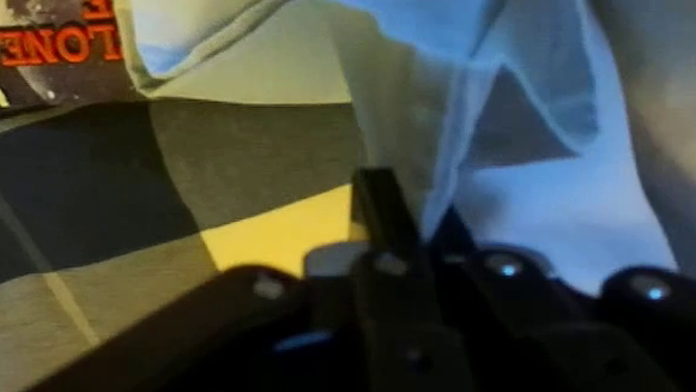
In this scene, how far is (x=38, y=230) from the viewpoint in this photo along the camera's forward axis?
1.118 feet

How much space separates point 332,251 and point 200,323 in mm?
40

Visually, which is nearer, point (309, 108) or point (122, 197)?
point (309, 108)

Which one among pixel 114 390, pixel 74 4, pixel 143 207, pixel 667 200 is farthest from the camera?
pixel 143 207

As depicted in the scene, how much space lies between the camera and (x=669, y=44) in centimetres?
21.8

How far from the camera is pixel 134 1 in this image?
273 millimetres

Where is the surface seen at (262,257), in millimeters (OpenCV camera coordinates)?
(-32, 22, 322)

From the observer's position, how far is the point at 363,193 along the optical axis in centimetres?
15.9

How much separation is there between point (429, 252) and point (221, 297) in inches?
1.51

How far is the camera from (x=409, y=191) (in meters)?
0.157

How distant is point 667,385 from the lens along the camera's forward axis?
0.100m

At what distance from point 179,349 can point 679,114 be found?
0.527 feet

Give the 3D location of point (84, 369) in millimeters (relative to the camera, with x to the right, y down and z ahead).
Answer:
(-31, 20, 102)

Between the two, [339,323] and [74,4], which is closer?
[339,323]

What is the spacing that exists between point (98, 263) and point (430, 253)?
9.03 inches

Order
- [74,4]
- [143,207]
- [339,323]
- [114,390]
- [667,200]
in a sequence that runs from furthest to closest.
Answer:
[143,207] → [74,4] → [667,200] → [339,323] → [114,390]

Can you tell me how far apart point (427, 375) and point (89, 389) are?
0.038m

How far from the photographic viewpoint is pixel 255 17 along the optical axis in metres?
0.248

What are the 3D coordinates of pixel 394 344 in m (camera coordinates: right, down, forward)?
(0.005, 0.017, 0.104)

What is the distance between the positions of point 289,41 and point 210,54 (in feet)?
0.090

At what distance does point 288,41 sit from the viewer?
253 millimetres

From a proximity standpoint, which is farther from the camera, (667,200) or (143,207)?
(143,207)

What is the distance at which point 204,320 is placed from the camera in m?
0.113
